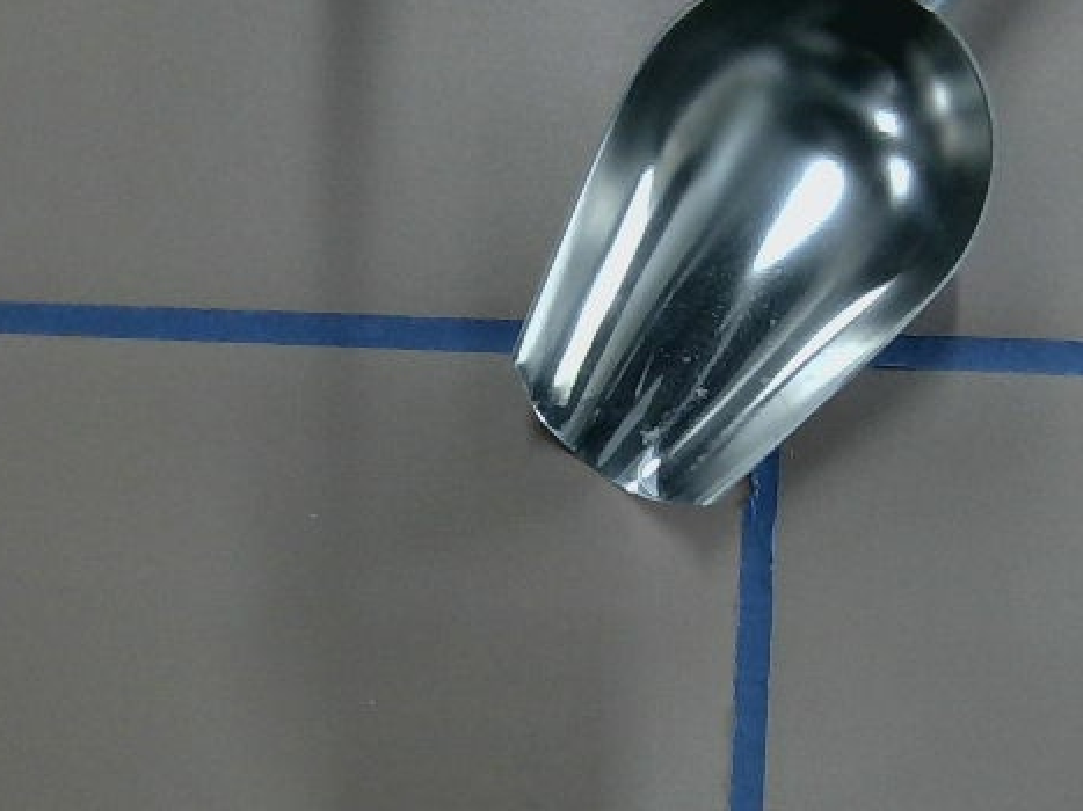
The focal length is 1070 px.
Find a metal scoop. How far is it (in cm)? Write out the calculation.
Location: (759, 221)
Edges: (620, 106), (960, 261)
Span in pixels = √((960 - 620)² + (261 - 106)²) = 374 px
Physical span ≈ 9.7 cm
Distance from the camera = focal length × physical span / span in pixels = 1070 × 9.7 / 374 = 27.8 cm
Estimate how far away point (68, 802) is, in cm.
32.8
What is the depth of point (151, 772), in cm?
32.6
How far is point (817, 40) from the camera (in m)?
0.279
